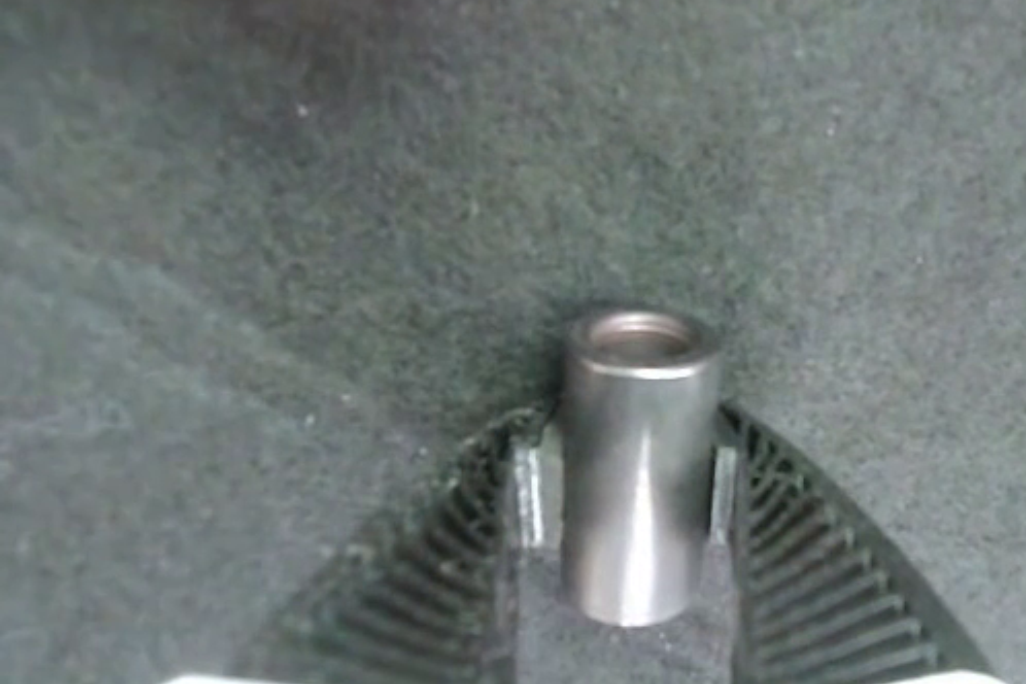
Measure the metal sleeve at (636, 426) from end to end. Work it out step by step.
Physical size: about 3.9 cm
Opposite edges: (620, 624), (646, 312)
Apparent size = sqrt((646 - 620)^2 + (624 - 312)^2) = 313 px
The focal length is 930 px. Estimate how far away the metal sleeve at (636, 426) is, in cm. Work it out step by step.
Depth = focal length * physical size / apparent size = 930 * 3.9 / 313 = 11.6 cm
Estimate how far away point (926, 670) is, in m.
0.083
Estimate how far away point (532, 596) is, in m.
0.136
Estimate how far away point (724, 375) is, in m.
0.133
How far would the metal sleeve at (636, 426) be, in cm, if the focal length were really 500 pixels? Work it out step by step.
Depth = focal length * physical size / apparent size = 500 * 3.9 / 313 = 6.2 cm
